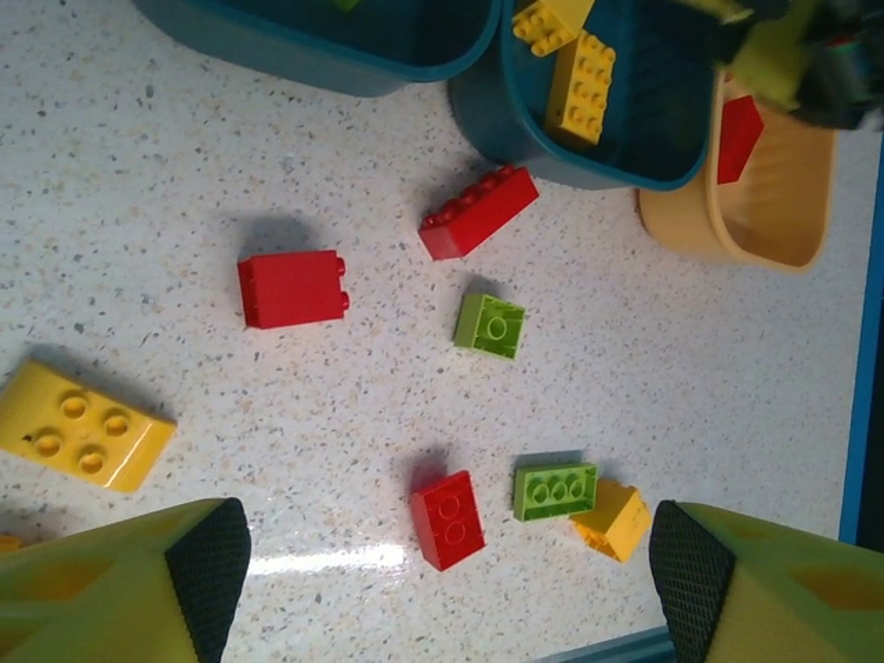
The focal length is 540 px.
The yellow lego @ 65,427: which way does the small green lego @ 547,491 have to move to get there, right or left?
left
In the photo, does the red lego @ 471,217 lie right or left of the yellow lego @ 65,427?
right
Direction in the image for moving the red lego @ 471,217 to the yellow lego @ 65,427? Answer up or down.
down
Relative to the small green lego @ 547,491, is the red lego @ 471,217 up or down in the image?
up
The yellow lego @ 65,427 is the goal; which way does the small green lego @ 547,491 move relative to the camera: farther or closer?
closer
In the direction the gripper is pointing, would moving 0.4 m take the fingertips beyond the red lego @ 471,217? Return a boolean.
True
